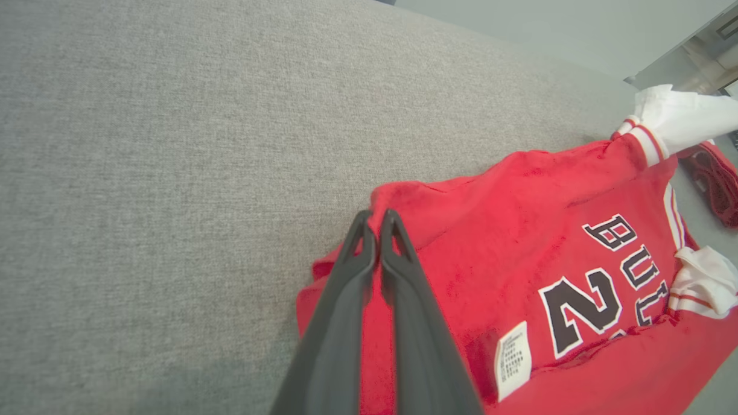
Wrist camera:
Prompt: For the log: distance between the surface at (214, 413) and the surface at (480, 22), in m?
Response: 0.820 m.

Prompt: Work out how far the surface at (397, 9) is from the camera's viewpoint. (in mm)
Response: 290 mm.

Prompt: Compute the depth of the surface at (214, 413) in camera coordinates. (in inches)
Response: 4.4 in.

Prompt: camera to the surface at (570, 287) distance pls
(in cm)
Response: 20.0 cm.

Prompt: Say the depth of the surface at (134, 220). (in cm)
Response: 12.7 cm.

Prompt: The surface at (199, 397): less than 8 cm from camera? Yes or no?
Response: No.

